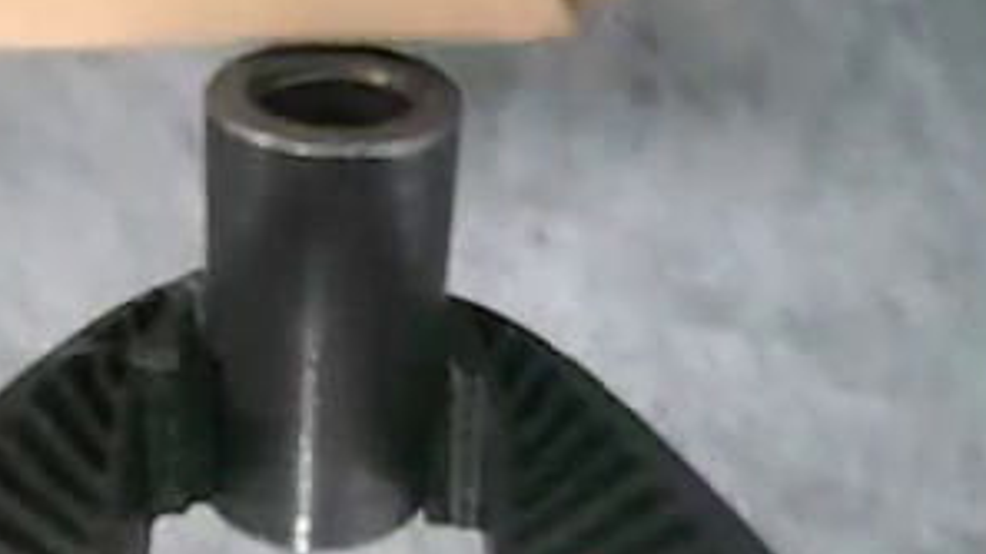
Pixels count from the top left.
The sleeve measures 1.7 cm across.
The true length of the sleeve, not its pixel size, is 3.7 cm.
